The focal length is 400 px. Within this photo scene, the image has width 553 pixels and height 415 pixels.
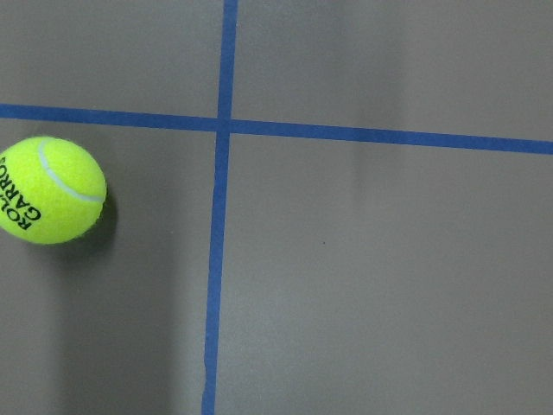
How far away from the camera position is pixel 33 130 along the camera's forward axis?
0.289 metres

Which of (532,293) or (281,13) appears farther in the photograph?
(532,293)

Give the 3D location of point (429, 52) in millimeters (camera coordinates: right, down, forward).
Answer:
(117, -117, 303)

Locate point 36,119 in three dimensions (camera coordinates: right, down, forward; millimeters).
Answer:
(-174, -63, 289)

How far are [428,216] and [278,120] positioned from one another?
0.139m

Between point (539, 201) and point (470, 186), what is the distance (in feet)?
0.195

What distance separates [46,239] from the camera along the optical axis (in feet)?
0.811

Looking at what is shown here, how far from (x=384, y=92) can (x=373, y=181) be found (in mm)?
68

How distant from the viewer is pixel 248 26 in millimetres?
293

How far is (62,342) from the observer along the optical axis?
0.302 metres

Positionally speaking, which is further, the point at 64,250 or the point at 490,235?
the point at 490,235

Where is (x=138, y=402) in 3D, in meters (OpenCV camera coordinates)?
(-0.107, 0.152, 0.309)

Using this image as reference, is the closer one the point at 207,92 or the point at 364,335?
the point at 207,92

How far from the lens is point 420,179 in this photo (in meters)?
0.310

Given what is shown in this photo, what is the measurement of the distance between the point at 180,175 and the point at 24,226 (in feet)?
0.345

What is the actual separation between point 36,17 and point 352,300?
313 mm

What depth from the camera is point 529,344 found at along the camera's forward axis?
0.327m

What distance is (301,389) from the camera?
1.038 ft

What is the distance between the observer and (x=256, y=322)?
310 mm

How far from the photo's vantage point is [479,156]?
1.023ft

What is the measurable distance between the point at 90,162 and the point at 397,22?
0.796 ft
